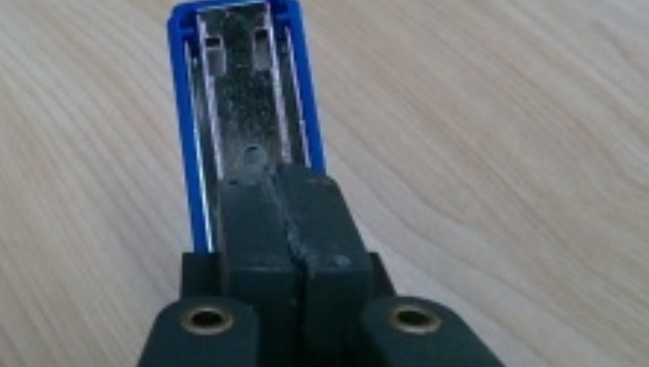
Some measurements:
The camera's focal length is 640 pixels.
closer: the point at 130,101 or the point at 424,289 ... the point at 424,289
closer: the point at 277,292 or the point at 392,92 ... the point at 277,292
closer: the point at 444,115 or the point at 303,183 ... the point at 303,183
